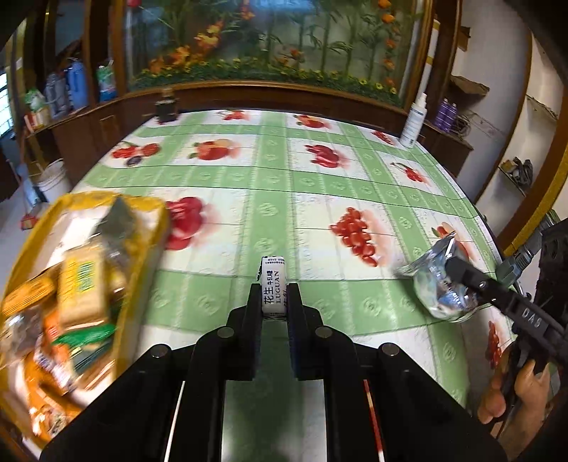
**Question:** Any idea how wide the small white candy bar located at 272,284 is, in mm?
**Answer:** ~13mm

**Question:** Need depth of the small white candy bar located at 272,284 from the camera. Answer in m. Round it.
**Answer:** ~0.11m

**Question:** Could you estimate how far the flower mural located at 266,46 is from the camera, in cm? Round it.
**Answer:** ~88cm

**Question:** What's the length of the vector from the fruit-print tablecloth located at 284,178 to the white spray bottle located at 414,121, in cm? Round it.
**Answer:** ~45cm

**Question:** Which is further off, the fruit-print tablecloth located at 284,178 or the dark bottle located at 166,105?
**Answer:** the dark bottle

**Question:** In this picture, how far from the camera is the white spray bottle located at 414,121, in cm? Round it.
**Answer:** ~45cm

